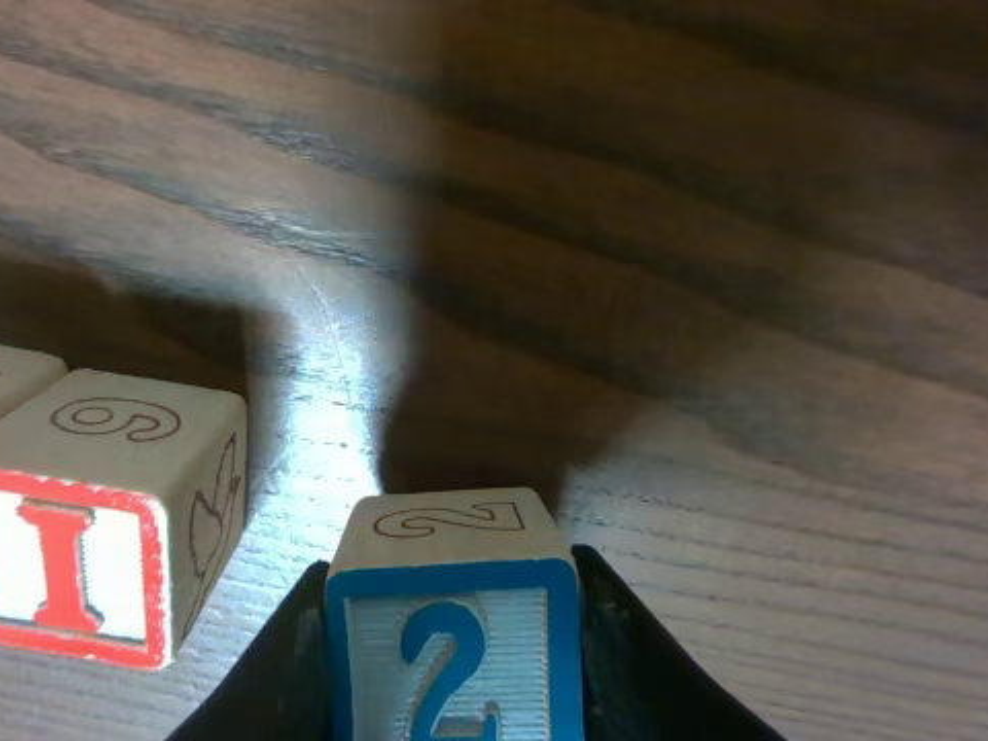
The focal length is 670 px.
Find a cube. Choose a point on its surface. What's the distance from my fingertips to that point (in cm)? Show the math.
Where the fingertips would meet: pixel (434, 612), depth ≈ 9.5 cm
Cube: pixel (453, 587), depth ≈ 7.7 cm
Forward = object depth − fingertip depth = 7.7 − 9.5 = -1.8 cm
Right of the fingertips ≈ 0.2 cm
Down from the fingertips ≈ -0.9 cm
Total distance = √(forward² + right² + down²) = √((-1.8)² + 0.2² + (-0.9)²) = 2.0 cm
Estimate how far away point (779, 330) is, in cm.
9.8
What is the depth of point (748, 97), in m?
0.09
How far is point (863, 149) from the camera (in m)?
0.09
